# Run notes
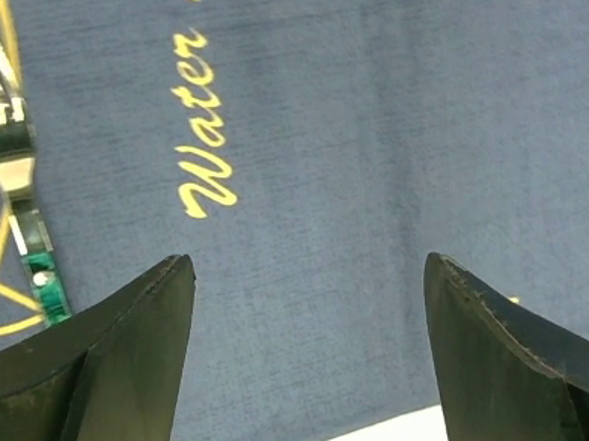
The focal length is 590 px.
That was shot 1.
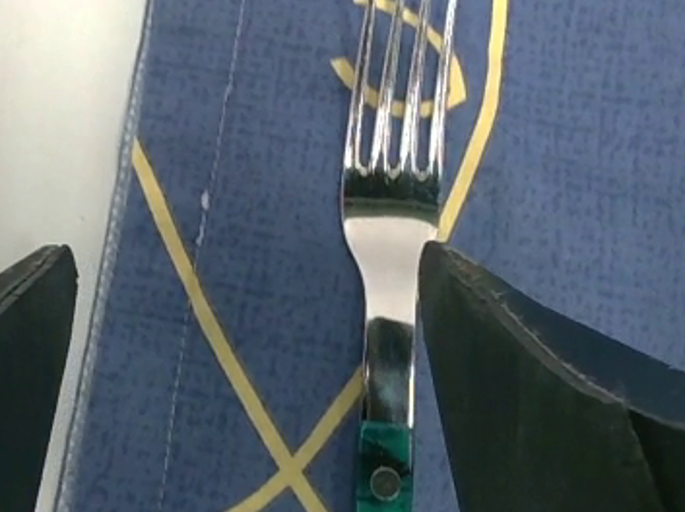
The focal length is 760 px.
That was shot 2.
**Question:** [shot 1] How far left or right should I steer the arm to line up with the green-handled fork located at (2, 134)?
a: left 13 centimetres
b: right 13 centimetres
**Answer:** a: left 13 centimetres

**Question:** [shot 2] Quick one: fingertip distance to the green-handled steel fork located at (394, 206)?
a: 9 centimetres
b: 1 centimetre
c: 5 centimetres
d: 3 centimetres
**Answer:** c: 5 centimetres

